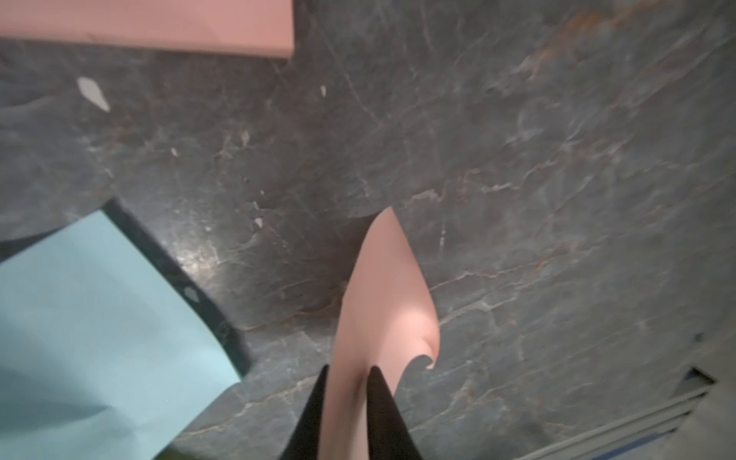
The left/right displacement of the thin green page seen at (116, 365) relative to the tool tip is 77 millimeters to the left.
